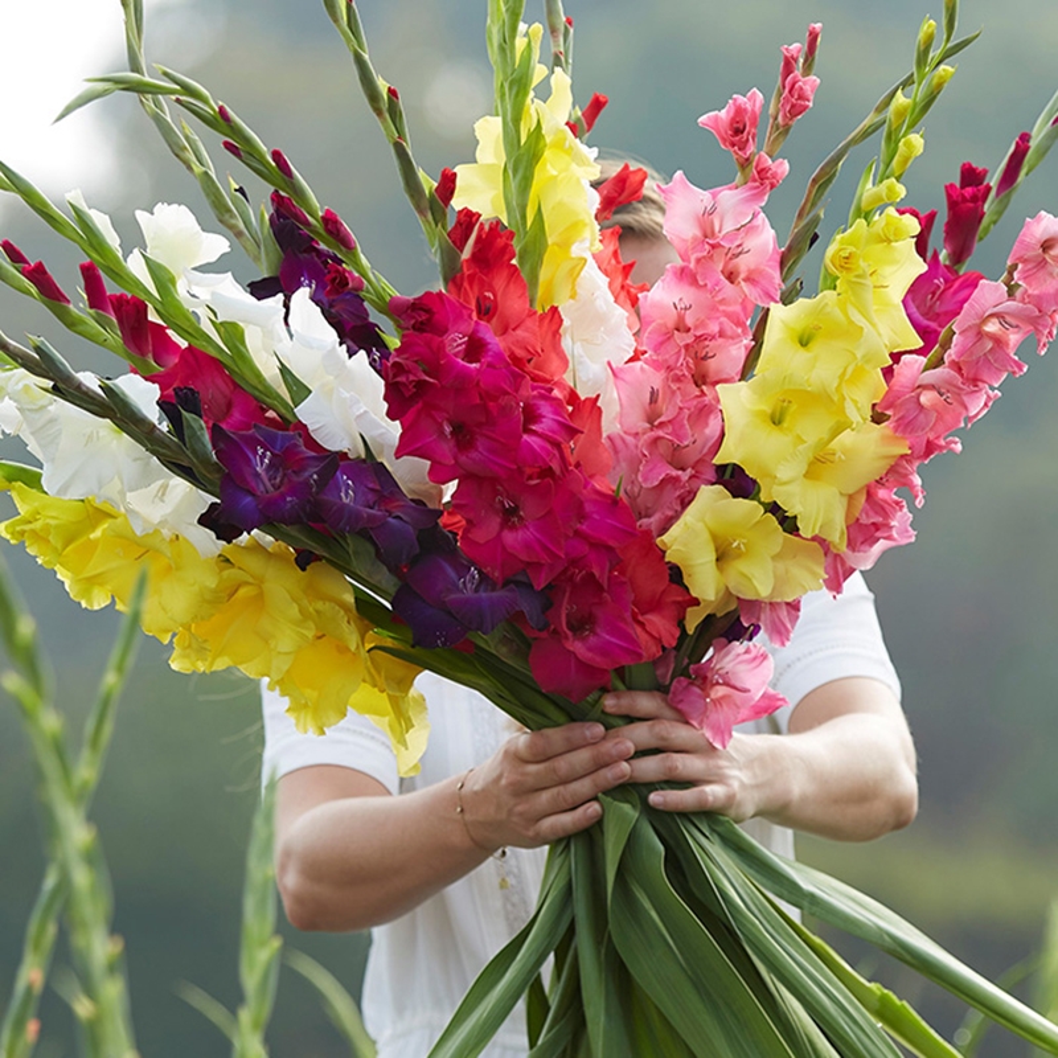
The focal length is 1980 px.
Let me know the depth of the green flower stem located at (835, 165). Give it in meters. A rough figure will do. 1.72 meters.
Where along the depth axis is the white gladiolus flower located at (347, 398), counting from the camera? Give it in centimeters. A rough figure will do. 163 centimeters.
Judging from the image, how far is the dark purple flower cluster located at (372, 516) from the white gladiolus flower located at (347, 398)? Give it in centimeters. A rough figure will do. 10 centimeters.
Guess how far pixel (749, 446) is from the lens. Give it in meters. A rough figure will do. 1.63 meters.
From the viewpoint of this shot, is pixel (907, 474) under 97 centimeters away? No.
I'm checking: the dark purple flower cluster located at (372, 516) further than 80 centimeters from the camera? Yes.
